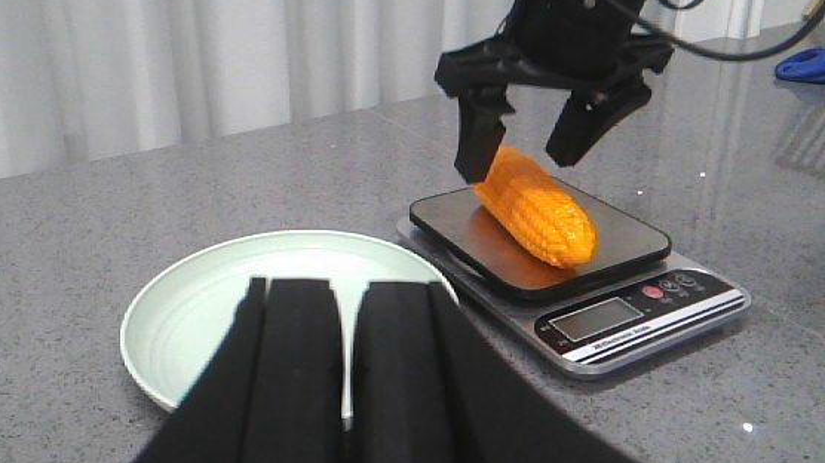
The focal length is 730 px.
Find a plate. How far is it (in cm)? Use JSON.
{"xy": [177, 321], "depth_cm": 45.7}
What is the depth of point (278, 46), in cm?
80.7
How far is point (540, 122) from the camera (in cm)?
82.6
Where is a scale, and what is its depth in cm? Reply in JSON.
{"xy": [598, 315], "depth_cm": 42.8}
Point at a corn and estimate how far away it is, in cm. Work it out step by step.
Pixel: (520, 195)
Endpoints: (513, 235), (561, 187)
Apparent size = √((561 - 513)² + (235 - 187)²) = 68 px
Real size ≈ 4.4 cm
Distance from the camera = focal length · real size / apparent size = 730 · 4.4 / 68 = 47.2 cm
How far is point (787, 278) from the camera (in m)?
0.504
